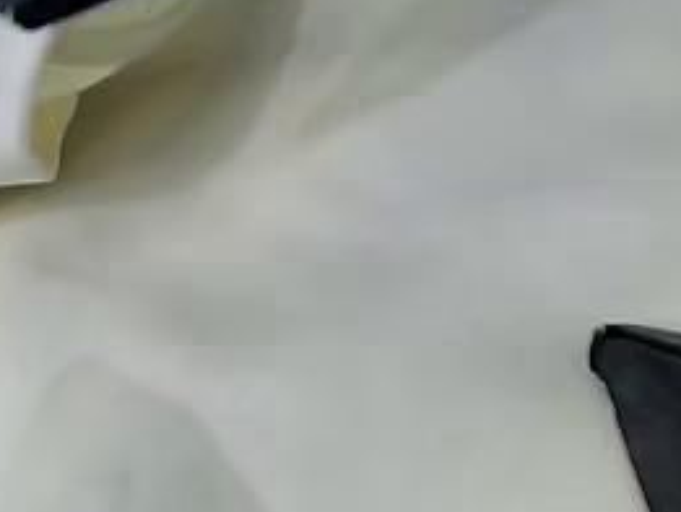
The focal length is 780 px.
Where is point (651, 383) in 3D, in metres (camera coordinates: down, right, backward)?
(0.014, 0.033, -0.086)

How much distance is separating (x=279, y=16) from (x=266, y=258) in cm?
5.8

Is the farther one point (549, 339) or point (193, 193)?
point (193, 193)

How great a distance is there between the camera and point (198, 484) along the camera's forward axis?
11.9cm

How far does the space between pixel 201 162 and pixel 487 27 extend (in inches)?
2.34

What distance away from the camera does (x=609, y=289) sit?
10.9 cm

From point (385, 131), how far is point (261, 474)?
65mm

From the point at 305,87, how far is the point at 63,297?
2.46 inches

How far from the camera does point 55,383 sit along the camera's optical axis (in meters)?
0.149

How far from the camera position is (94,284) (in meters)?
0.148

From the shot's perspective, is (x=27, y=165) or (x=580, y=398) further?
(x=27, y=165)

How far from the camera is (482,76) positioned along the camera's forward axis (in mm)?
141

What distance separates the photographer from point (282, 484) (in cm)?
11.3

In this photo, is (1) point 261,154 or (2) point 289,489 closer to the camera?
(2) point 289,489

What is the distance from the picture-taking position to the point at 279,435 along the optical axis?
0.118 m

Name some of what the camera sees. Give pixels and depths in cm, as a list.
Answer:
- cloth (302,458): 11.4 cm

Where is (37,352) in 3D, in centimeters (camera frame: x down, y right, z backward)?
(1.9, -6.0, -15.0)

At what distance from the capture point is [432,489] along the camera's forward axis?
4.08 inches
